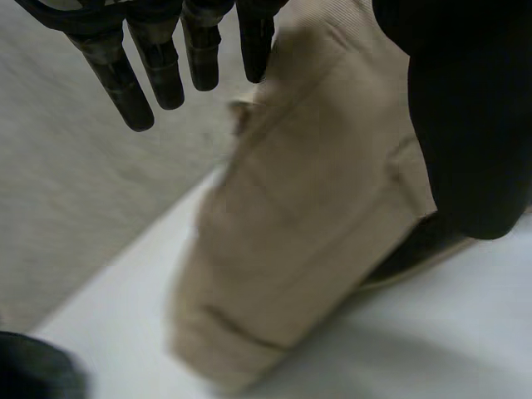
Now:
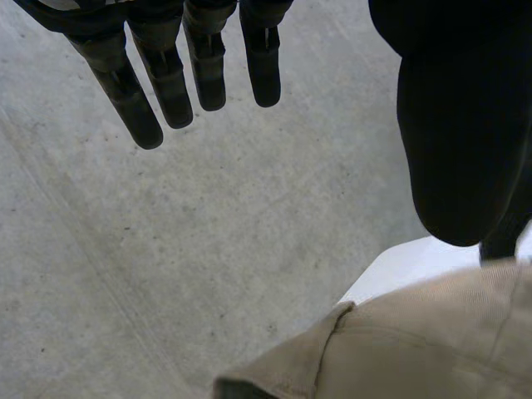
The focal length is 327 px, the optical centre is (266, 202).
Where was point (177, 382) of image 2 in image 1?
[112, 175]
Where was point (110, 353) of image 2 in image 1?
[36, 145]
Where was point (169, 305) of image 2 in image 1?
[95, 104]
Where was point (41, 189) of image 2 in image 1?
out of view
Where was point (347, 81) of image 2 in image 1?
out of view
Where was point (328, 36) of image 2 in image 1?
out of view
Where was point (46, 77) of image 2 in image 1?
out of view
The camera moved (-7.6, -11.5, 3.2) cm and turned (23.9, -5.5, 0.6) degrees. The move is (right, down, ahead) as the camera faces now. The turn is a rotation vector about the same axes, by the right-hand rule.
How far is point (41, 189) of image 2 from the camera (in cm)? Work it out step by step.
In image 1: out of view, so can't triangulate
Depth by eye ≈ 59.6 cm
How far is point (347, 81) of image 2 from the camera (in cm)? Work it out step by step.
In image 1: out of view, so can't triangulate
Depth by eye ≈ 117.1 cm
